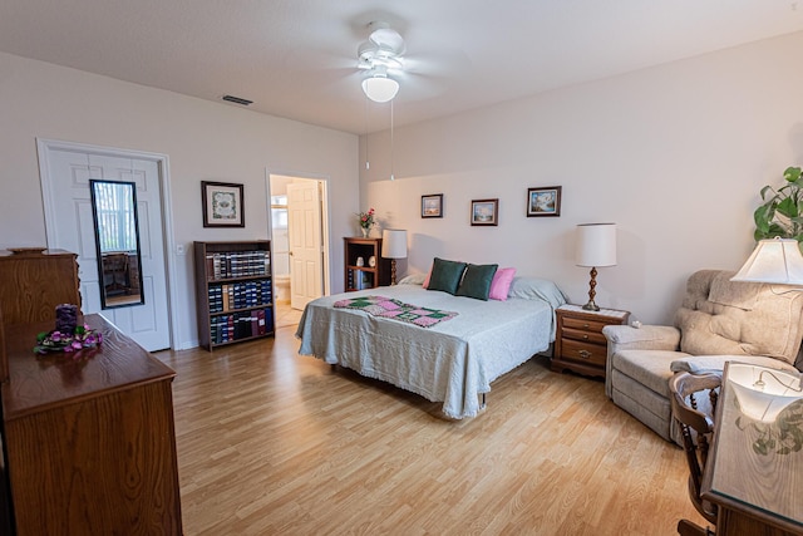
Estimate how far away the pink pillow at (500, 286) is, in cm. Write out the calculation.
Endpoints: (507, 267), (496, 300)
Real size ≈ 36.0 cm
Apparent size = √((507 - 496)² + (300 - 267)²) = 35 px
Focal length ≈ 380 px
Depth = focal length · real size / apparent size = 380 · 36.0 / 35 = 390.9 cm
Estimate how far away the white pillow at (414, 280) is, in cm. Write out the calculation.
Endpoints: (400, 279), (425, 279)
Real size ≈ 31.7 cm
Apparent size = 425 - 400 = 25 px
Depth = focal length · real size / apparent size = 380 · 31.7 / 25 = 481.8 cm
